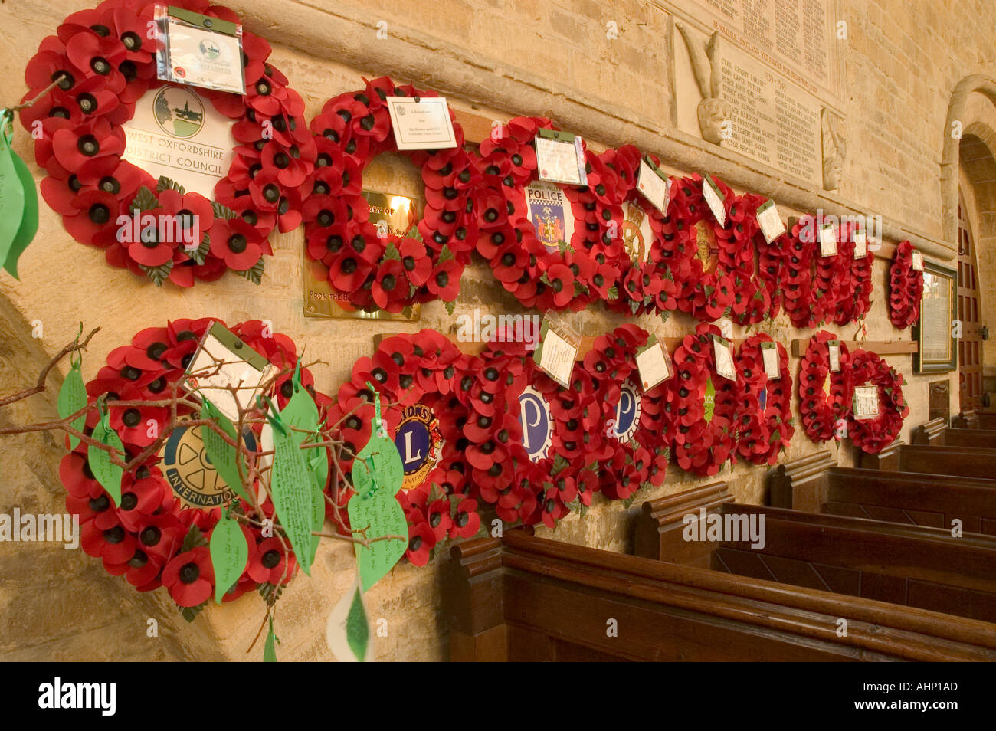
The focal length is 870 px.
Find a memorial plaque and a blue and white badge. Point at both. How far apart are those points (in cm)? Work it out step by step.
Memorial plaque: pixel (319, 272), depth ≈ 153.0 cm
Blue and white badge: pixel (417, 444), depth ≈ 164.3 cm
Gap across the image ≈ 35.4 cm
Depth gap = 164.3 − 153.0 = 11.3 cm
Total distance = √(gap across the image² + depth gap²) = √(35.4² + 11.3²) = 37.2 cm
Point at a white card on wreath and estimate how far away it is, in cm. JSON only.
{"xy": [421, 122], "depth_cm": 161.7}
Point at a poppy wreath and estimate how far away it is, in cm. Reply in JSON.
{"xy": [146, 493], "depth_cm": 127.0}
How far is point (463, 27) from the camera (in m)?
1.780
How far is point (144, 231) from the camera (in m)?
1.284
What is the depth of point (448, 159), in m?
1.676
